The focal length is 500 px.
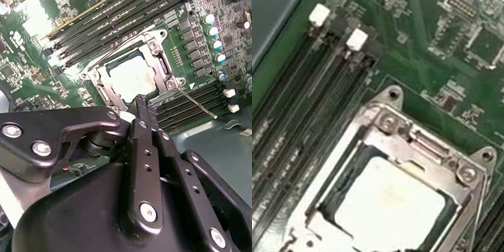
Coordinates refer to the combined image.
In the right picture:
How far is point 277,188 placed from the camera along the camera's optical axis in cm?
24.5

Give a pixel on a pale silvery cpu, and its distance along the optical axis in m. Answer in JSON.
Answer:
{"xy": [390, 206], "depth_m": 0.242}

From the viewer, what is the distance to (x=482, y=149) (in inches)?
9.78

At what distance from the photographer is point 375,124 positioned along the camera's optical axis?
0.24 metres

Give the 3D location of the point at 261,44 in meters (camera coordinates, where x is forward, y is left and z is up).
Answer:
(0.230, 0.055, 0.038)

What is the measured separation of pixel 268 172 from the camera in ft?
0.80

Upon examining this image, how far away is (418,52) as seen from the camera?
0.798 ft

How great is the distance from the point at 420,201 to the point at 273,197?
71mm

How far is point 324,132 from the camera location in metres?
0.24

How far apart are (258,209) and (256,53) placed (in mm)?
76

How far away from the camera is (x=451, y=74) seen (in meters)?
0.24

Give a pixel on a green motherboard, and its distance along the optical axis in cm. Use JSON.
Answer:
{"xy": [500, 88], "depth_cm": 24.7}

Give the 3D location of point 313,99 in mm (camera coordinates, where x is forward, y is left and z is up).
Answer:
(241, 31, 13)

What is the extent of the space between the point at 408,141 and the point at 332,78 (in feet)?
0.15

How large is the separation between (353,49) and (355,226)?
0.08 metres

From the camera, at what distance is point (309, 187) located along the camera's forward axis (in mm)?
247
